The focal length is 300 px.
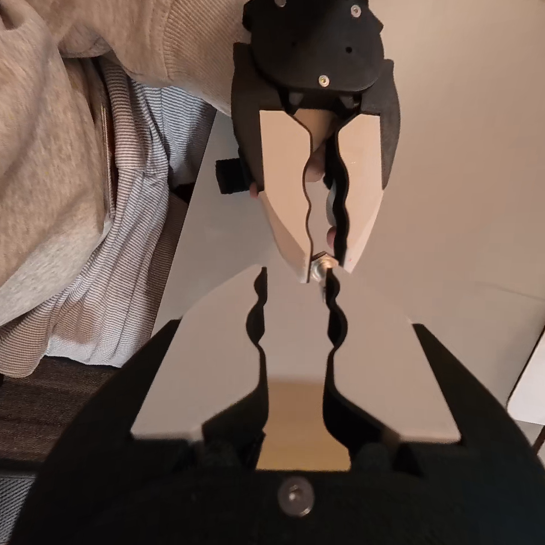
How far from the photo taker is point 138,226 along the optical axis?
0.35 meters

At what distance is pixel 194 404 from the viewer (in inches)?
2.74

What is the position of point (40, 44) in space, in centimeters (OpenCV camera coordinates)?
(-14.9, -14.8, 22.2)

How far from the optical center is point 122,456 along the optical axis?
6.0 cm

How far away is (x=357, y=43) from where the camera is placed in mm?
164

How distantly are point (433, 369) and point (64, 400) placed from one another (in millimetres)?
1293

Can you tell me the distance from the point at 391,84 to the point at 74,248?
0.27 meters

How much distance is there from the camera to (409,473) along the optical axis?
58 mm

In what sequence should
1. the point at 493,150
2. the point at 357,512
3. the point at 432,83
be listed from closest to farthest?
1. the point at 357,512
2. the point at 432,83
3. the point at 493,150

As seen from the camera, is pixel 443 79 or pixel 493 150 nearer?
pixel 443 79

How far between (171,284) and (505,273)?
0.39 metres

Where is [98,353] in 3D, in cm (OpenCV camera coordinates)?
(-20.7, 10.1, 38.6)

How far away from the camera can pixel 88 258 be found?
325mm

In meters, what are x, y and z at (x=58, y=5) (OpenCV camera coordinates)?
(-0.142, -0.180, 0.230)

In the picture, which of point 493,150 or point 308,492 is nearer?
point 308,492

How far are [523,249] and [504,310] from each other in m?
0.08

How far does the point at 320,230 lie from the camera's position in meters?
0.31

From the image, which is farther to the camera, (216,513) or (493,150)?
(493,150)

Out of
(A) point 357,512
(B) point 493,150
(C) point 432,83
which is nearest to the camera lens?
(A) point 357,512

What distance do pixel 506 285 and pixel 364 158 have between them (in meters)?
0.32

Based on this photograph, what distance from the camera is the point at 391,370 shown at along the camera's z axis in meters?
0.07

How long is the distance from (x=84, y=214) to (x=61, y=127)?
6.2cm

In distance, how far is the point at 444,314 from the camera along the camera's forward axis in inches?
13.74
